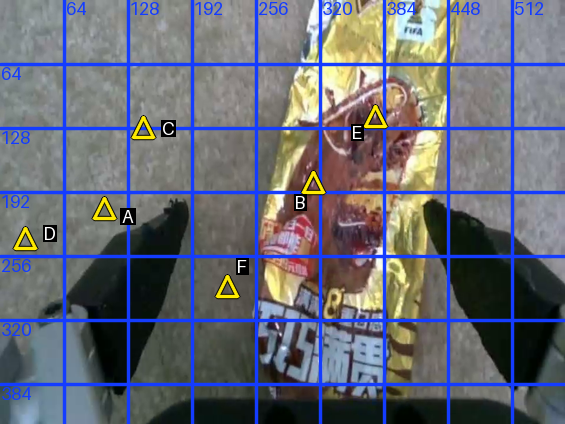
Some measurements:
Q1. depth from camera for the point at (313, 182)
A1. 4.9 in

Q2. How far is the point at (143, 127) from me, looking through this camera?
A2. 5.1 in

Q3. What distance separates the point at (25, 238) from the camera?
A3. 4.3 in

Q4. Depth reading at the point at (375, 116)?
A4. 5.4 in

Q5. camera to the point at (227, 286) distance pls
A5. 4.8 in

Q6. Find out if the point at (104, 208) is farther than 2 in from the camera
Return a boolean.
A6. true

